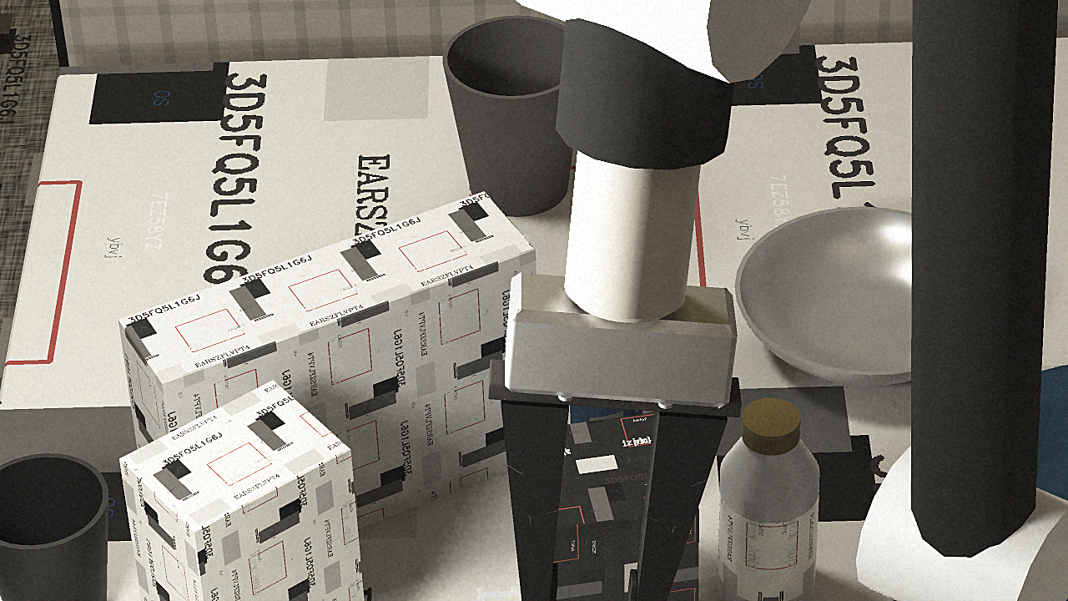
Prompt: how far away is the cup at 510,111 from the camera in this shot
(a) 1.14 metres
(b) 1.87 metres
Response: (b)

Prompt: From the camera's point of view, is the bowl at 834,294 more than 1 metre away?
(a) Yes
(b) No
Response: (a)

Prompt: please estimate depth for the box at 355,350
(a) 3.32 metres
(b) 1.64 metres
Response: (b)

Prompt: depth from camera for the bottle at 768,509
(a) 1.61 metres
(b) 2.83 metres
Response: (a)

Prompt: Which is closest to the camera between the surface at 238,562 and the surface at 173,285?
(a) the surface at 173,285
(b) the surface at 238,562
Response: (b)

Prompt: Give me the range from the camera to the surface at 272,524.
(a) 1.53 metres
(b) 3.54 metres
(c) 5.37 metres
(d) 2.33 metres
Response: (a)

